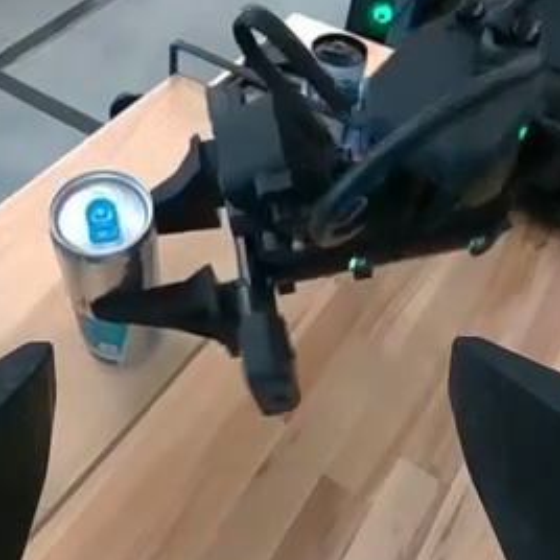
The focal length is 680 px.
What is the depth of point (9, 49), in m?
2.373
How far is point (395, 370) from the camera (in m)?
0.603
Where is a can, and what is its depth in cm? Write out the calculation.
Pixel: (103, 218)
Edge pixels: (62, 272), (158, 263)
Size in the image = √((158 − 62)² + (272 − 263)²) = 96 px
Physical size ≈ 4.9 cm
Distance from the camera = focal length × physical size / size in the image = 680 × 4.9 / 96 = 34.7 cm
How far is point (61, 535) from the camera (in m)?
0.506
